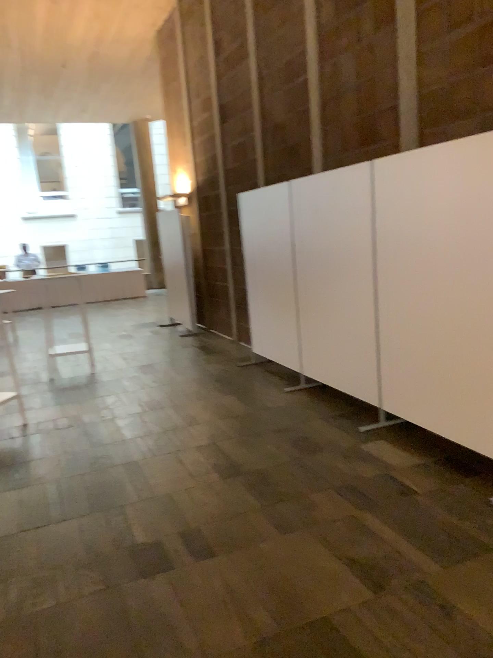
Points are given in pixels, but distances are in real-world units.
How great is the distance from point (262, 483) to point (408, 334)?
1.37 metres

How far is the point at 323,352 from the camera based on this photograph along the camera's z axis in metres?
4.78

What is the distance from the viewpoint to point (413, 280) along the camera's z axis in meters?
3.51

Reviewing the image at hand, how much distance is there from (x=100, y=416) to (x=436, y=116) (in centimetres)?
354

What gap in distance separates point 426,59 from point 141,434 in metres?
3.33

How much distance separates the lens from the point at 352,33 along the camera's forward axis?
415 cm

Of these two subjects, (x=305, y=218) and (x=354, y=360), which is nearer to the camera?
(x=354, y=360)

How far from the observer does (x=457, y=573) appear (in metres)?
2.38

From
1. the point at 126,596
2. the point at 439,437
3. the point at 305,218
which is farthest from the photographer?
the point at 305,218

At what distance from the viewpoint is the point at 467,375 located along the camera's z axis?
3.18 m

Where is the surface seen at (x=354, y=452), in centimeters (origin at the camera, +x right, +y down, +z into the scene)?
(72, 84, 367)

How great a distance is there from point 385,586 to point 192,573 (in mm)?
859

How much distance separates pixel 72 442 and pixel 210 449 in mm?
1168

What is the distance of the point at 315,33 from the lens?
459cm

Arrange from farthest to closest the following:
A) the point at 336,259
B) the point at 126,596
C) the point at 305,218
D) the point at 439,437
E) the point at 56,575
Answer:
the point at 305,218, the point at 336,259, the point at 439,437, the point at 56,575, the point at 126,596

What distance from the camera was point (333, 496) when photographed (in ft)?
10.2

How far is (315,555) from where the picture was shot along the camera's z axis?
2.57m

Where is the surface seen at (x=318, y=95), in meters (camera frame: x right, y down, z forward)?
(0.61, -1.98, 4.68)

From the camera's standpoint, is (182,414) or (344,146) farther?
(182,414)

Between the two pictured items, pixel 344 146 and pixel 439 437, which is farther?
pixel 344 146

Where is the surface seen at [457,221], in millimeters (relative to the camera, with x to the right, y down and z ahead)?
(1180, -596, 3084)

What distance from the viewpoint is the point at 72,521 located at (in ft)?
10.1

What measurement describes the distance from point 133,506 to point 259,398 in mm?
1999
